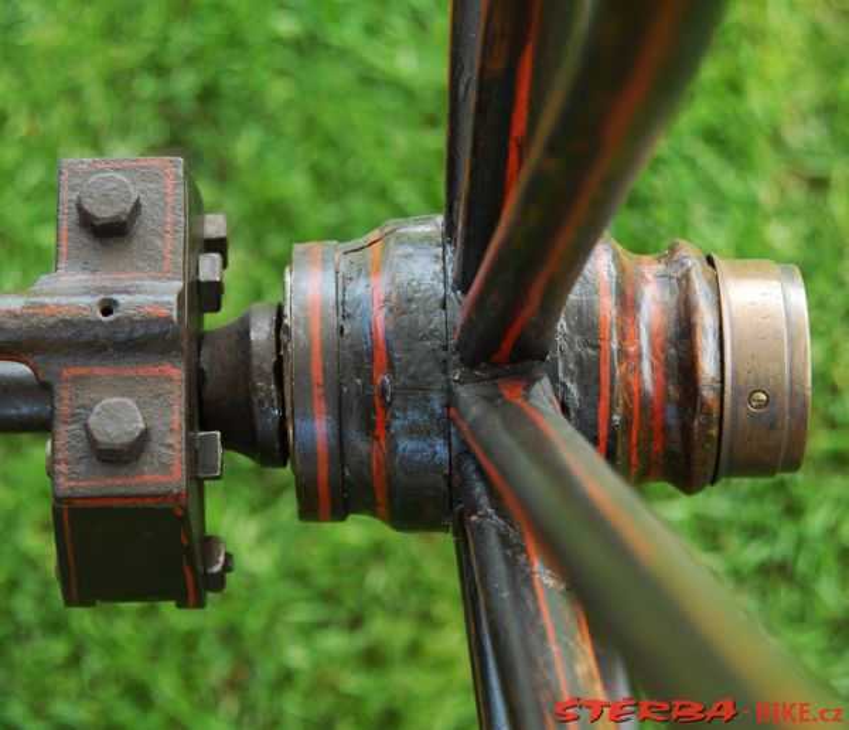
longest dimension the brass ring
Measure in inches. Say it as you would aloud.

three inches

At what distance from the camera does the hexagonal nut at (116, 430) appear? Measure in inches. Say it as you would aloud.

twenty-three inches

teleop here, will the hexagonal nut at (116, 430) fit between the pads at 2 inches open? (Y/N)

Y

Before the grasp: does the hex bolt at (108, 204) fit within a 0.4 inches grip aperture? (Y/N)

N

